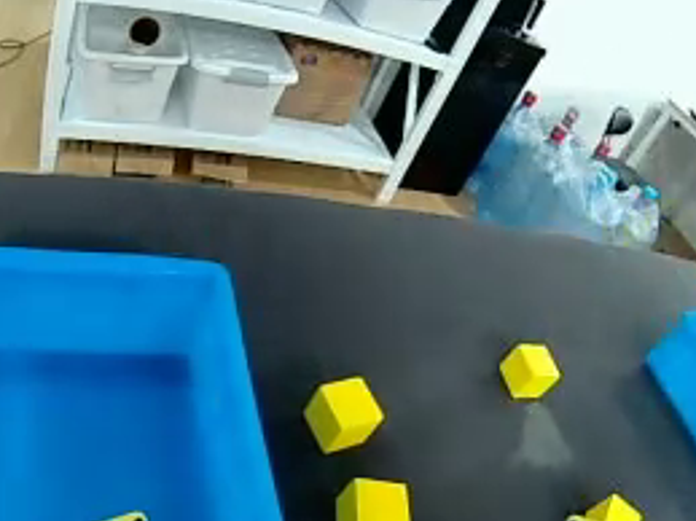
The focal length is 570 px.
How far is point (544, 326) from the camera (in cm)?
50.4
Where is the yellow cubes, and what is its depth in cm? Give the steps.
Pixel: (374, 511)
Edge pixels: (337, 515), (409, 515)
Apparent span = 409 - 337 = 72 px
Real span: about 3.8 cm
Depth = focal length * real span / apparent span = 570 * 3.8 / 72 = 30.1 cm
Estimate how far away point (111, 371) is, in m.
0.300
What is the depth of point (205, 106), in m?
1.433
